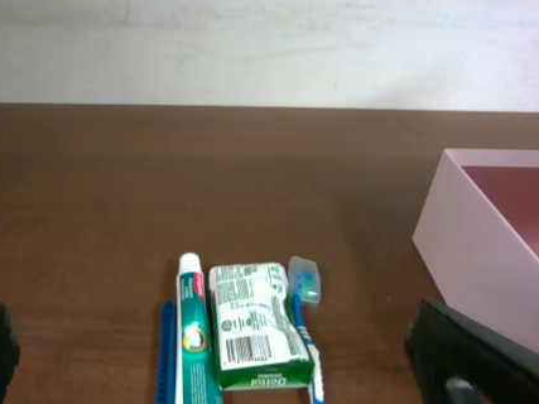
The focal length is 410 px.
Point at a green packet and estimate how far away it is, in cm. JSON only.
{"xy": [263, 360], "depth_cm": 23.4}
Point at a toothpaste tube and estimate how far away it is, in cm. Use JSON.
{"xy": [191, 308], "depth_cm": 27.8}
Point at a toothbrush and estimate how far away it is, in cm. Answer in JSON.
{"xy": [317, 385], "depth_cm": 24.2}
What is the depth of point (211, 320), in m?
0.280
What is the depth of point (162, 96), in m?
0.621
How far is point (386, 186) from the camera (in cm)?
44.5
